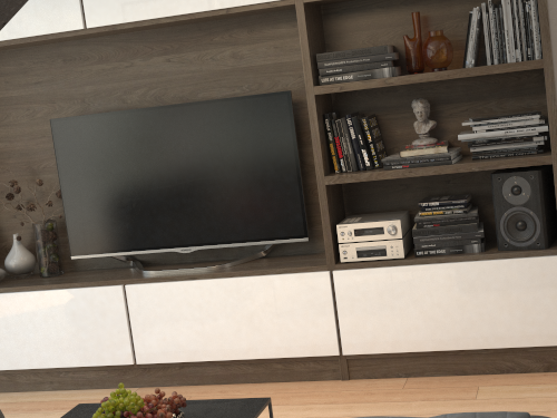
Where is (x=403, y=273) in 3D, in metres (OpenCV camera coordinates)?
(0.54, 0.28, 4.25)

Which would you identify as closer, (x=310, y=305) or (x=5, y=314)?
(x=310, y=305)

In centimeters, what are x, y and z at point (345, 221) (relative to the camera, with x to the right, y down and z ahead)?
(30, 5, 441)

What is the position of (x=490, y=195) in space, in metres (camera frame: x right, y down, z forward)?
(0.95, -0.06, 4.42)

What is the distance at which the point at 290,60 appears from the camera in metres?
4.57

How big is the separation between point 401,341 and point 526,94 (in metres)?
1.21

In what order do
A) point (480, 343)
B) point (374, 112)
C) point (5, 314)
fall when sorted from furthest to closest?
1. point (5, 314)
2. point (374, 112)
3. point (480, 343)

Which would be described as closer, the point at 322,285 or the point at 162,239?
the point at 322,285

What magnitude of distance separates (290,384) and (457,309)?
84 cm

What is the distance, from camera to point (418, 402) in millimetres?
4013

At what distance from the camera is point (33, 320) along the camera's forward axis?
15.7 ft

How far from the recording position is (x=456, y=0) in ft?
14.2

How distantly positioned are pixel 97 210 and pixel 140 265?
34 cm

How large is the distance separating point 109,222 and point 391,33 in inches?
63.9

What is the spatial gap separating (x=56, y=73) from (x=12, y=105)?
0.30 m

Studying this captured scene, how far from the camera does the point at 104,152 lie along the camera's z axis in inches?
188

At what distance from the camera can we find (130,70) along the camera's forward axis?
4803 millimetres

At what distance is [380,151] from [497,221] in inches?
23.9

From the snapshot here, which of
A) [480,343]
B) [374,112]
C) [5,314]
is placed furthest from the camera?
[5,314]

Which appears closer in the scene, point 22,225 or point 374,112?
point 374,112

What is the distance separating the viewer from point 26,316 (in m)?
4.80

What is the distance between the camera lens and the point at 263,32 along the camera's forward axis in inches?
181

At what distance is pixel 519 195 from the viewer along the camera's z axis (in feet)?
13.5
